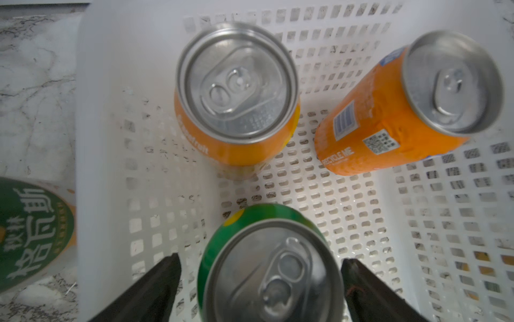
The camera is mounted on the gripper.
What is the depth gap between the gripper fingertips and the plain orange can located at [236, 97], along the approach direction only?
Roughly 2 cm

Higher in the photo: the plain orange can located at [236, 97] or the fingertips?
The plain orange can located at [236, 97]

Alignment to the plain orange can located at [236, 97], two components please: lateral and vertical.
Left: 1 cm, up: 8 cm

